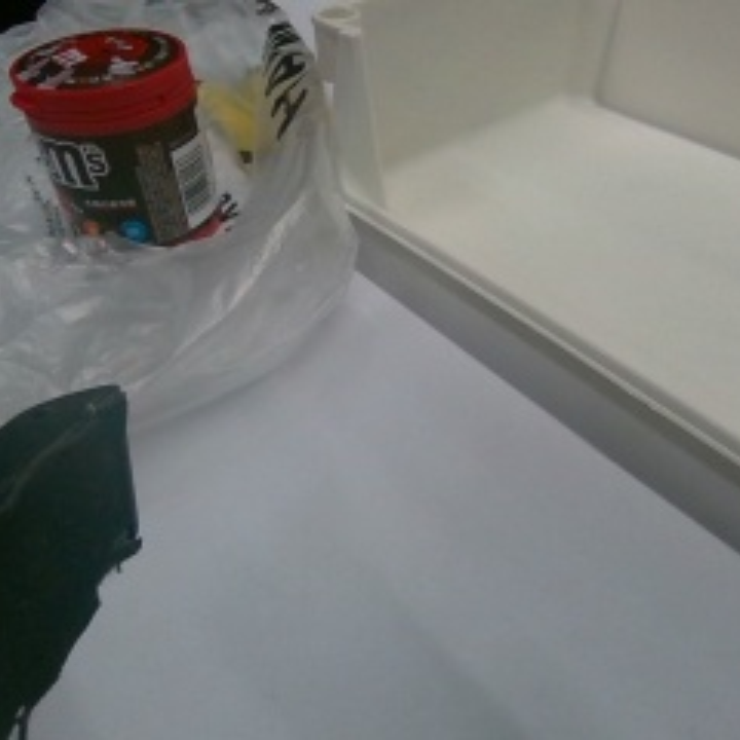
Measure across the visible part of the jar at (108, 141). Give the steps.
True size ≈ 5.7 cm
Edge pixels: (43, 155), (198, 124)
Size in the image = √((198 - 43)² + (155 - 124)²) = 158 px
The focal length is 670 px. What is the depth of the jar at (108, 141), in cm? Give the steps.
Distance from the camera = focal length × true size / size in the image = 670 × 5.7 / 158 = 24.2 cm
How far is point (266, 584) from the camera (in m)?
0.179
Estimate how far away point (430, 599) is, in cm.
17.5
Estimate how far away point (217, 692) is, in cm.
16.0
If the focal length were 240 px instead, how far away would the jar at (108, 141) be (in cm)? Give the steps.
Distance from the camera = focal length × true size / size in the image = 240 × 5.7 / 158 = 8.7 cm
